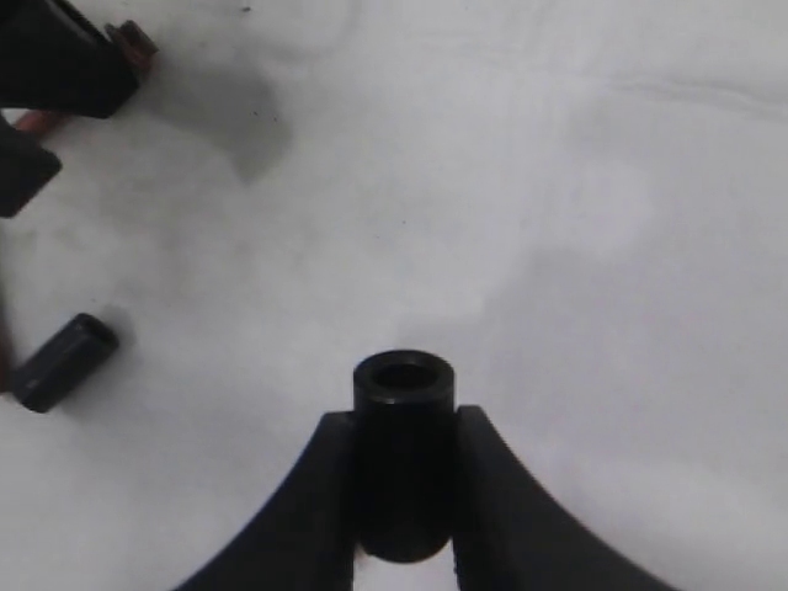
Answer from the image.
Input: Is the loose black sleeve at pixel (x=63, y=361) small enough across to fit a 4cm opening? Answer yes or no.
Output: yes
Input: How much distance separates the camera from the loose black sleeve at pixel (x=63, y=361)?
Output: 21.1cm
